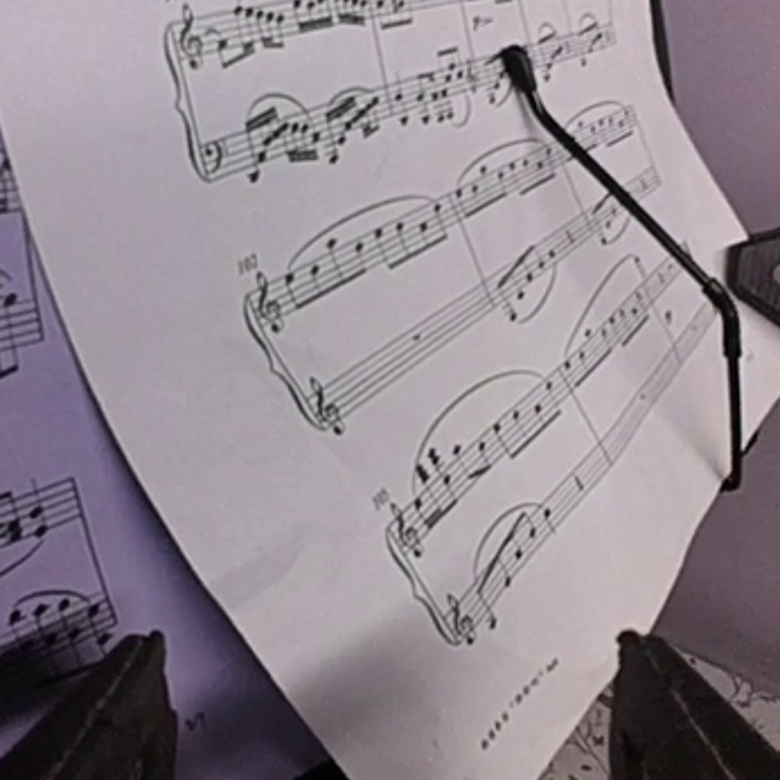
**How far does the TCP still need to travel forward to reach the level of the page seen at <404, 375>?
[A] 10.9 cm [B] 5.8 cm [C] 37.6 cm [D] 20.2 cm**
B

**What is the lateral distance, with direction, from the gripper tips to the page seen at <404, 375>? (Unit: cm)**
Right by 0.2 cm.

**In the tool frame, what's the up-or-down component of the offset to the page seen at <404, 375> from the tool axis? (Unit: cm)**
Up by 1.2 cm.

